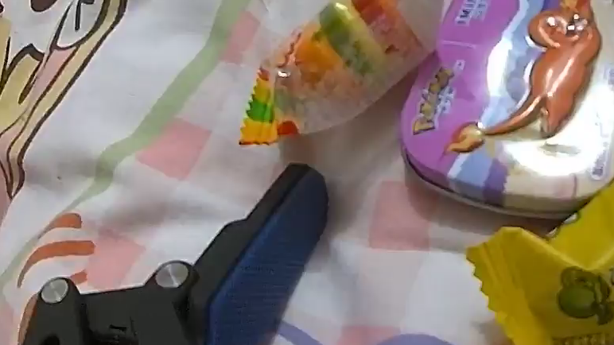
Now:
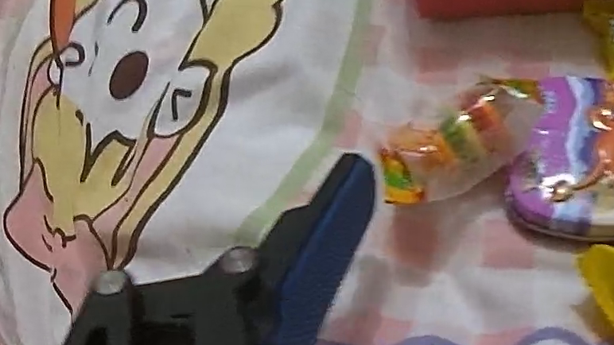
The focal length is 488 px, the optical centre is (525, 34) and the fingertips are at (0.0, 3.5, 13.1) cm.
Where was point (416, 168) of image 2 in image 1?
[283, 88]
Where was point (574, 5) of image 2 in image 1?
out of view
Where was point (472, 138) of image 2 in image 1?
[360, 34]
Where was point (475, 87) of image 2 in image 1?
out of view
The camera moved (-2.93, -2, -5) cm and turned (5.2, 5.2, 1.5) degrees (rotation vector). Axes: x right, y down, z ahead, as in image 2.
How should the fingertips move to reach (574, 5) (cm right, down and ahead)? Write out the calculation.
Same point in image 1: out of view, so can't triangulate
Depth ≈ 20.1 cm
Right of the camera = (x − centre x) × depth ÷ focal length = (574 − 525) × 20.1 ÷ 488 = 2.0 cm
Down from the camera = (y − centre y) × depth ÷ focal length = (5 − 34) × 20.1 ÷ 488 = -1.2 cm
From the fingertips = (right, down, depth) − fingertips = (2.0, -1.2, 20.1) − (0.0, 3.5, 13.1) = (2.0, -4.7, 7.0) cm
Between the fingers? no
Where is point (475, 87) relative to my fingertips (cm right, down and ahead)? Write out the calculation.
Same point in image 1: out of view, so can't triangulate
Depth ≈ 15.0 cm
Right of the camera = (x − centre x) × depth ÷ focal length = (475 − 525) × 15.0 ÷ 488 = -1.5 cm
Down from the camera = (y − centre y) × depth ÷ focal length = (87 − 34) × 15.0 ÷ 488 = 1.6 cm
From the fingertips = (right, down, depth) − fingertips = (-1.5, 1.6, 15.0) − (0.0, 3.5, 13.1) = (-1.5, -1.9, 1.9) cm
Between the fingers? no
